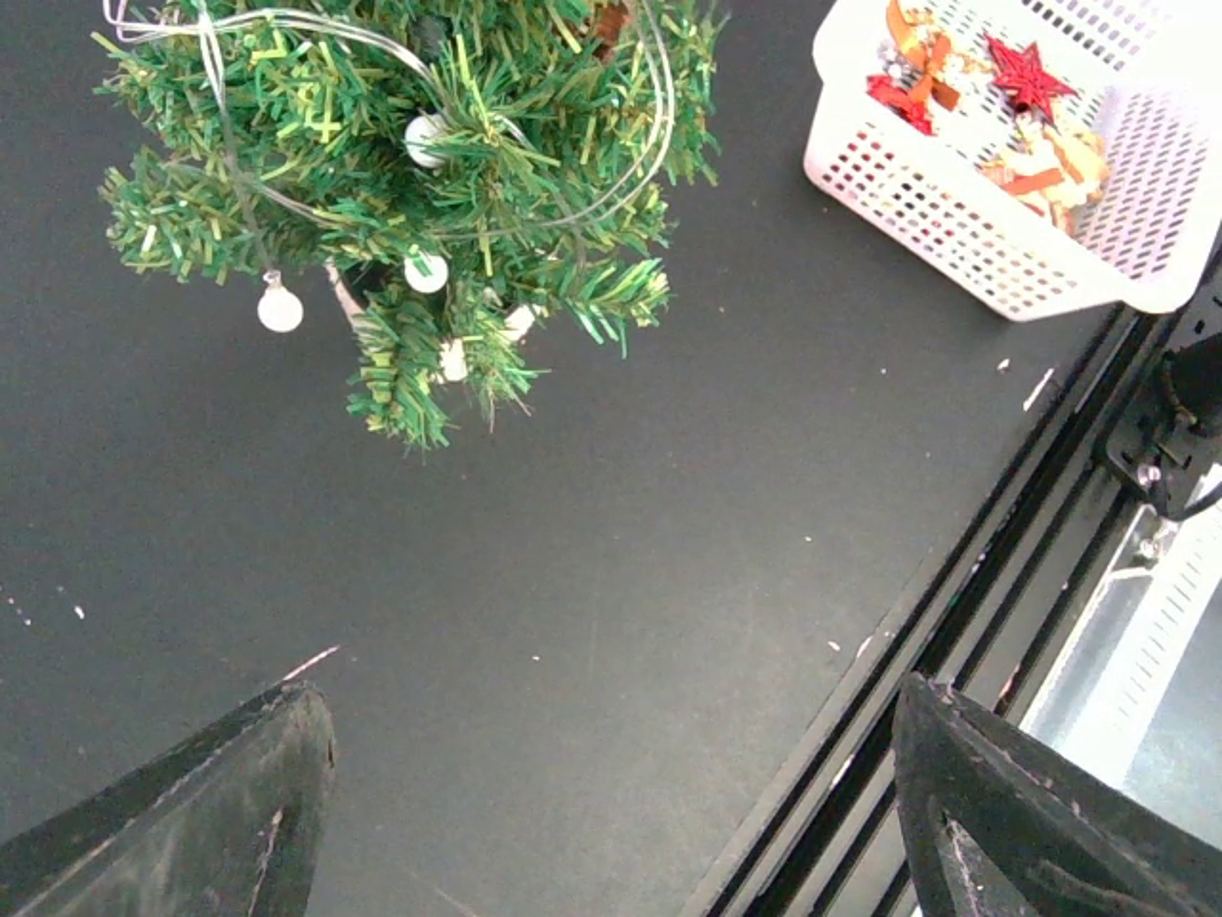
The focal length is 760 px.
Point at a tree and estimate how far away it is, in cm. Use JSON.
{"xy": [548, 109], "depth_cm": 22.2}
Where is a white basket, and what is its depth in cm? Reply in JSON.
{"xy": [1135, 58], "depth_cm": 61.9}
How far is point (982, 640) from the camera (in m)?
0.454
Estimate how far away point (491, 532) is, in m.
0.402
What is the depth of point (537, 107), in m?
0.222
